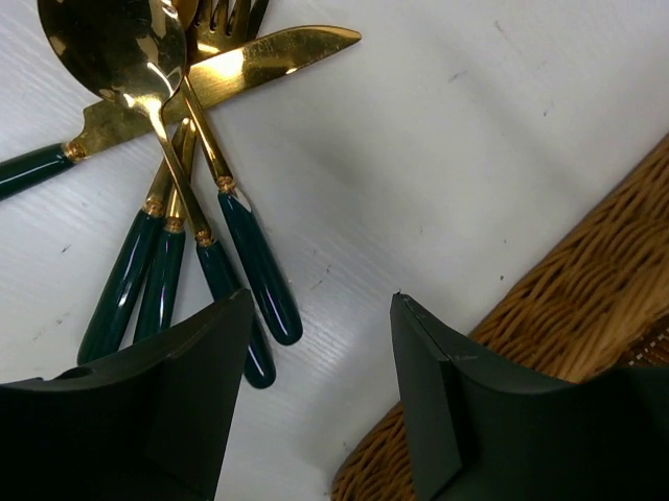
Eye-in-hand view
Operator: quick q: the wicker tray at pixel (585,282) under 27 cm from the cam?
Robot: yes
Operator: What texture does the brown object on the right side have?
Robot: A woven, wicker texture
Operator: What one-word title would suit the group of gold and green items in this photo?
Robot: Cutlery
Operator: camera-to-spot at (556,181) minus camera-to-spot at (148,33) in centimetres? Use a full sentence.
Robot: Depth-wise, the spot at (556,181) exceeds the spot at (148,33) by 7.3 cm.
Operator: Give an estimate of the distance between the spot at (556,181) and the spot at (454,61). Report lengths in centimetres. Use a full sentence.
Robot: The spot at (556,181) and the spot at (454,61) are 8.3 cm apart.
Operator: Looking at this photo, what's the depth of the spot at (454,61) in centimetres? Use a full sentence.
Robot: The distance between the lens and the spot at (454,61) is 17.2 cm.
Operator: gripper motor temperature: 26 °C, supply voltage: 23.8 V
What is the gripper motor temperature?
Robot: 26 °C
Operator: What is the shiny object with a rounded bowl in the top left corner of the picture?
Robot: It is a gold spoon.
